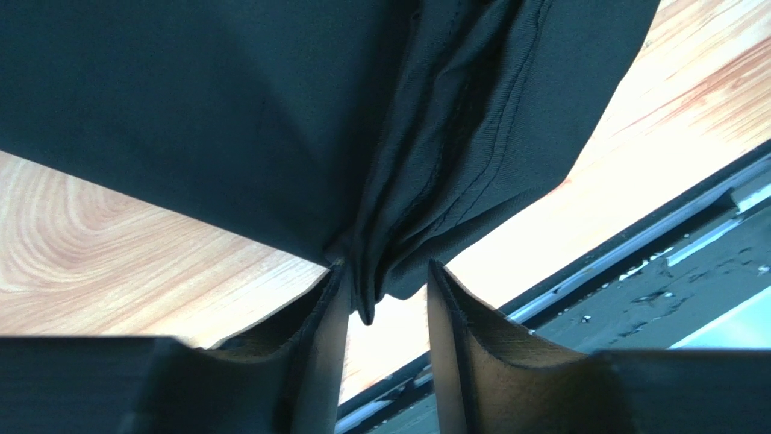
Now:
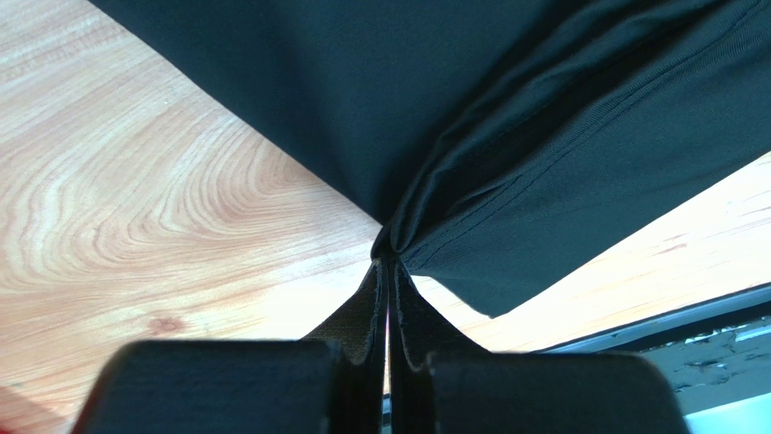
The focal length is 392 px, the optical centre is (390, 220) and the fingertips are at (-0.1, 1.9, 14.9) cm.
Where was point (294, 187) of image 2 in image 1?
[125, 216]
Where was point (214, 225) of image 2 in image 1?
[56, 275]
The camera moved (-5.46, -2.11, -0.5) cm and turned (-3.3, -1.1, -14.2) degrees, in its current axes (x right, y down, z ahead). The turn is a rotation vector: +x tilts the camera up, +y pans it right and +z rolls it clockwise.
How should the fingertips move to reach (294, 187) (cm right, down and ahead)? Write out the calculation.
Match in image 1: (125, 216)
Lens distortion: small
With the camera's turn undone = (125, 216) rotated by (3.3, 1.1, 14.2) degrees = (146, 130)
Shift in x = 146 - 294 = -148 px
Pixels from centre = 146 - 390 = -244 px
Depth = (focal length * move right - pixels from centre * move ahead) / shift = (392 * (-5.46) - (-244) * (-0.5)) / (-148) = (-2140.32 - 122) / (-148) = -2262.32 / (-148) = 15.3 cm
Right of the camera = (x - centre x) * depth / focal length = (294 - 390) * 15.3 / 392 = -3.7 cm
Down from the camera = (y - centre y) * depth / focal length = (187 - 220) * 15.3 / 392 = -1.3 cm
Offset = (right, down, depth) - fingertips = (-3.7, -1.3, 15.3) - (-0.1, 1.9, 14.9) = (-3.6, -3.2, 0.4) cm
Would the fingertips close on that exact spot? no
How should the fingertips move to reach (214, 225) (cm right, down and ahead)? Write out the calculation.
Match in image 1: (56, 275)
Lens distortion: small
With the camera's turn undone = (56, 275) rotated by (3.3, 1.1, 14.2) degrees = (68, 171)
Shift in x = 68 - 214 = -146 px
Pixels from centre = 68 - 390 = -322 px
Depth = (focal length * move right - pixels from centre * move ahead) / shift = (392 * (-5.46) - (-322) * (-0.5)) / (-146) = (-2140.32 - 161) / (-146) = -2301.32 / (-146) = 15.8 cm
Right of the camera = (x - centre x) * depth / focal length = (214 - 390) * 15.8 / 392 = -7.1 cm
Down from the camera = (y - centre y) * depth / focal length = (225 - 220) * 15.8 / 392 = 0.2 cm
Offset = (right, down, depth) - fingertips = (-7.1, 0.2, 15.8) - (-0.1, 1.9, 14.9) = (-7.0, -1.7, 0.9) cm
Would the fingertips close on that exact spot? no
